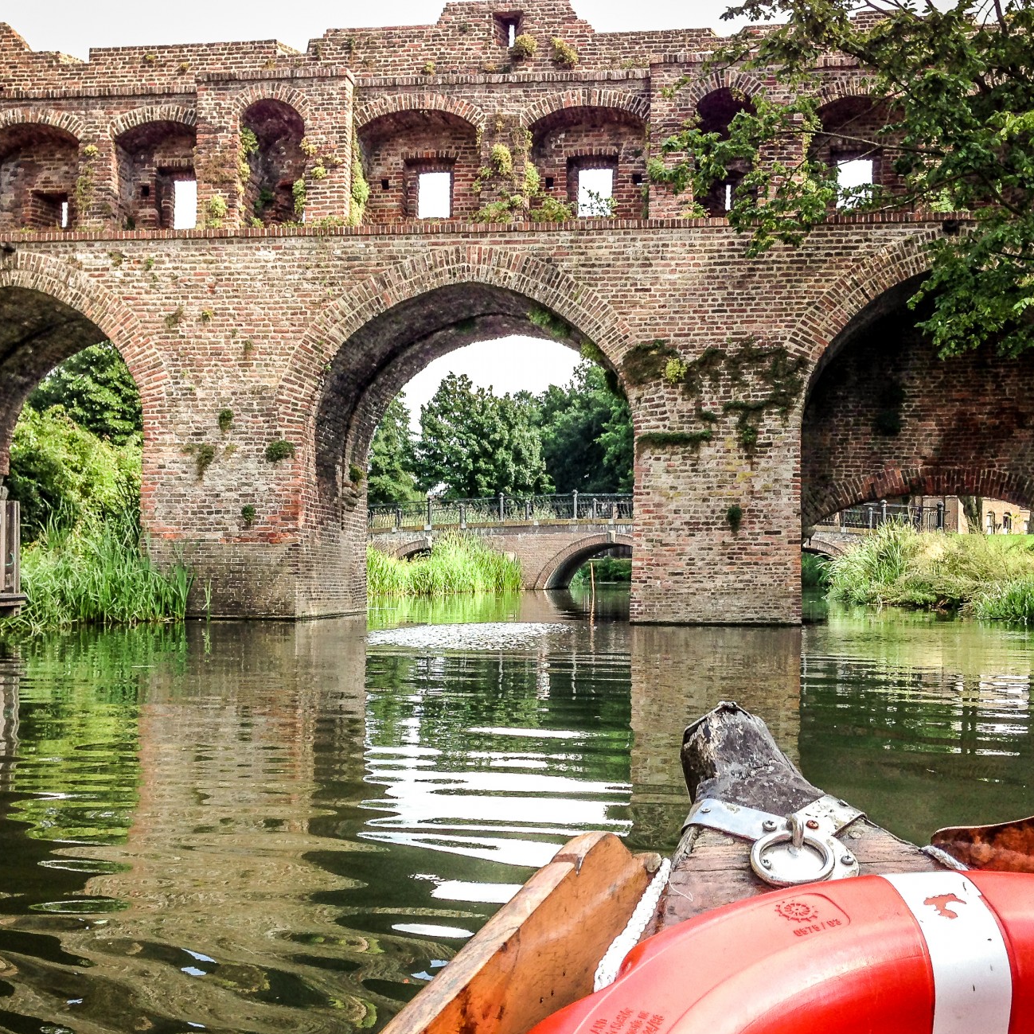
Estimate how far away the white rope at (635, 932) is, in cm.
177.1
